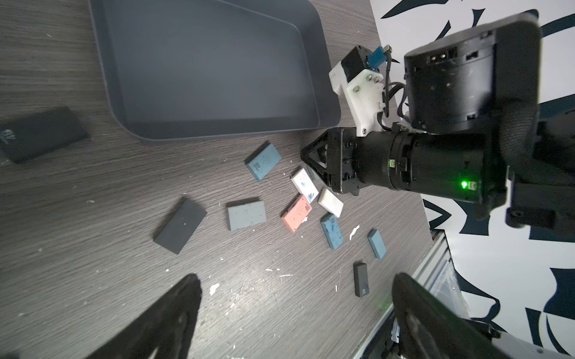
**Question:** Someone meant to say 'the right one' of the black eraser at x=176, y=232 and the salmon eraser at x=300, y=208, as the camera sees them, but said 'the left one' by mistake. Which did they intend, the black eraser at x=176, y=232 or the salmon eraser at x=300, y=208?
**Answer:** The salmon eraser

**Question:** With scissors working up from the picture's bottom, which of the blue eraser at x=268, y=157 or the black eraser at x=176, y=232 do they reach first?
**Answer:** The black eraser

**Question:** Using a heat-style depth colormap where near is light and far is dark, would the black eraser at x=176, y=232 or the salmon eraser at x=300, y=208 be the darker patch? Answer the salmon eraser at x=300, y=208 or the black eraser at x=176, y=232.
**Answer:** The salmon eraser

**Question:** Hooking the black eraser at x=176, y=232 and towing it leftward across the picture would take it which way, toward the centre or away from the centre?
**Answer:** Away from the centre

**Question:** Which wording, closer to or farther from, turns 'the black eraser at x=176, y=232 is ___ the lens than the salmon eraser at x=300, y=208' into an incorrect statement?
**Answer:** Farther from

